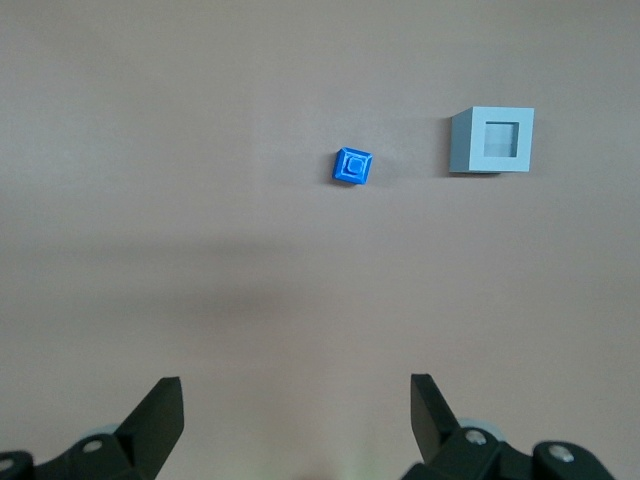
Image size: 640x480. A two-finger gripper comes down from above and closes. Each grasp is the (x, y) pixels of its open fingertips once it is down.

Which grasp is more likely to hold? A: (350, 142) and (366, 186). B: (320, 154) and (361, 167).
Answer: A

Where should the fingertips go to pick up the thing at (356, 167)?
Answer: [[329, 161], [372, 172]]

